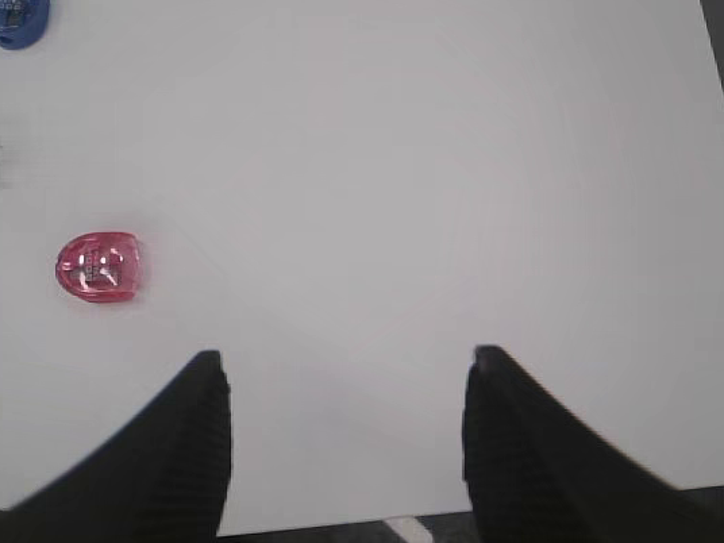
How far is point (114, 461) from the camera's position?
3.23 inches

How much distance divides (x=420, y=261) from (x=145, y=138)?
0.178m

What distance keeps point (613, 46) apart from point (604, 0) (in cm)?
3.4

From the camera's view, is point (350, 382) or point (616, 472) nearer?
point (616, 472)

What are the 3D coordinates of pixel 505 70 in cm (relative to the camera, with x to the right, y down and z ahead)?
(9.1, -12.7, 41.5)

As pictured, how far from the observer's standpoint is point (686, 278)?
397 millimetres

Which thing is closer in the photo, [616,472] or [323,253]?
[616,472]

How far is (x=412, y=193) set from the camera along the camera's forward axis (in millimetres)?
394

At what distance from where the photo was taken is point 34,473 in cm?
34.5

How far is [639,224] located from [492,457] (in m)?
0.336

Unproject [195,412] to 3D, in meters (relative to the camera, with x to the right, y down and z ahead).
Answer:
(-0.024, 0.020, 0.095)

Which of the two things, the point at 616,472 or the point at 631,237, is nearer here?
the point at 616,472

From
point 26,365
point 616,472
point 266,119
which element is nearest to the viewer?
point 616,472

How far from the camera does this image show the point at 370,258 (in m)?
0.384

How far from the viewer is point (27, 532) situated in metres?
0.068

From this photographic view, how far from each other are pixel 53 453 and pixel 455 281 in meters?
0.233

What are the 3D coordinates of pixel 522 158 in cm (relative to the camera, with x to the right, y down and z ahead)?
(9.8, -6.9, 40.4)

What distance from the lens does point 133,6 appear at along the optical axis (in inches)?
15.87

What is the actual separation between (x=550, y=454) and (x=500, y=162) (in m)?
0.336

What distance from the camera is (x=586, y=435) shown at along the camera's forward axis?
3.51 inches

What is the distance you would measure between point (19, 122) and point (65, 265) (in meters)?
0.100

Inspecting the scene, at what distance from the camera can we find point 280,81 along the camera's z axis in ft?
1.315

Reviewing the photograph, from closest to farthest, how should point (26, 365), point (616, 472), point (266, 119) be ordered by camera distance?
point (616, 472) < point (26, 365) < point (266, 119)
